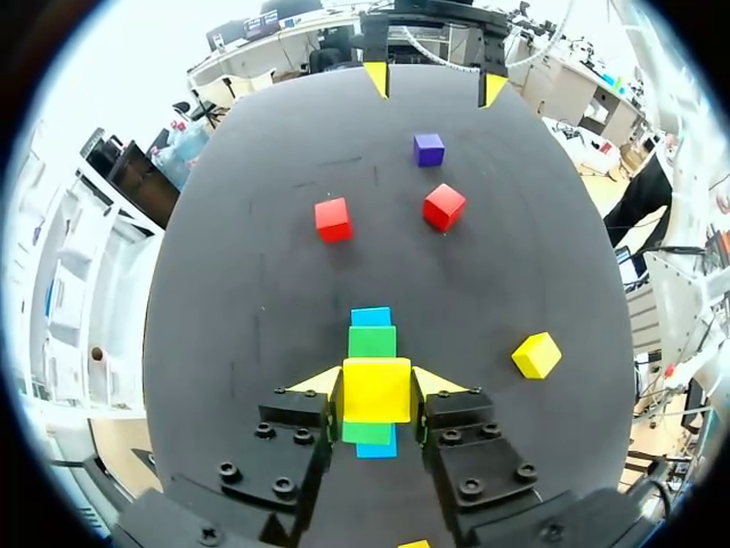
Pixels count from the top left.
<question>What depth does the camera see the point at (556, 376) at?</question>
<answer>Roughly 17.9 centimetres</answer>
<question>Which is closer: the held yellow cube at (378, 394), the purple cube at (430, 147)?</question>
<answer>The held yellow cube</answer>
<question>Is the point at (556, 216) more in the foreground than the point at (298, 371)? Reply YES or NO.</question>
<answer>NO</answer>
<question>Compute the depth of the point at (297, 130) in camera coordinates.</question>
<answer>Roughly 31.9 centimetres</answer>
